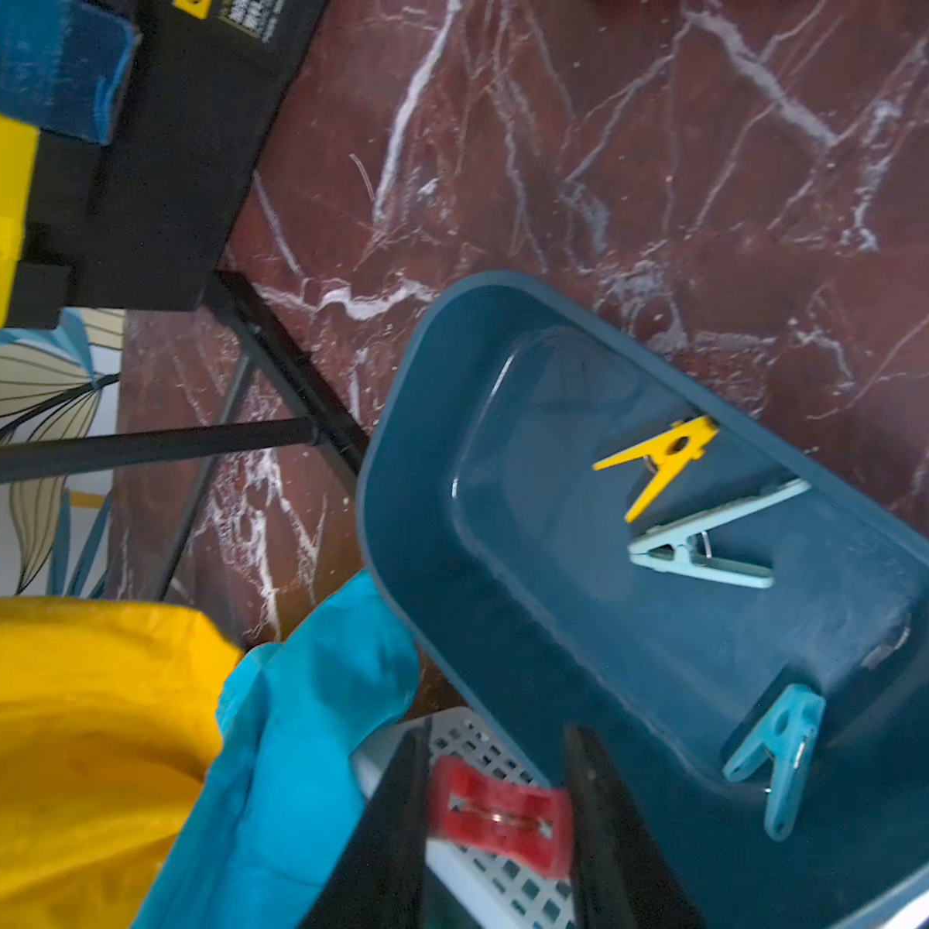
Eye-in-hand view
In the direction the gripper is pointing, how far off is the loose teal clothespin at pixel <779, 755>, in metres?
0.078 metres
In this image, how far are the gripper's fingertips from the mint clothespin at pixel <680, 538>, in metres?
0.156 metres
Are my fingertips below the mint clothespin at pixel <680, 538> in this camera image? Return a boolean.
true
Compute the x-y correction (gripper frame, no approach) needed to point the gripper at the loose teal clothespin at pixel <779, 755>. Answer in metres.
right: 0.115 metres, down: 0.109 metres
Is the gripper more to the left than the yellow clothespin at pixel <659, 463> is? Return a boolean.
true
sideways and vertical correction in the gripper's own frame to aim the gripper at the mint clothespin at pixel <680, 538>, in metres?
right: 0.079 metres, down: 0.044 metres
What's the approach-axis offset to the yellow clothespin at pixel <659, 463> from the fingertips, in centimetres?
14.5 centimetres
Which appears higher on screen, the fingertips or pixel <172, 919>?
the fingertips
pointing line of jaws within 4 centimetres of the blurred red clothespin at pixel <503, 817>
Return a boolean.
true
